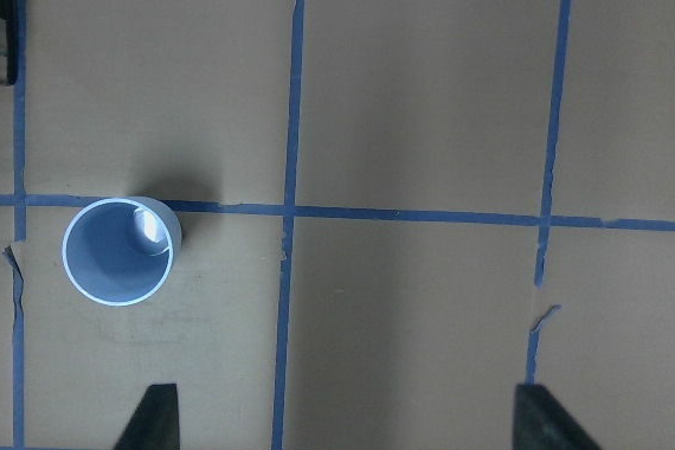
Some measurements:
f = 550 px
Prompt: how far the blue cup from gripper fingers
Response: 368 millimeters

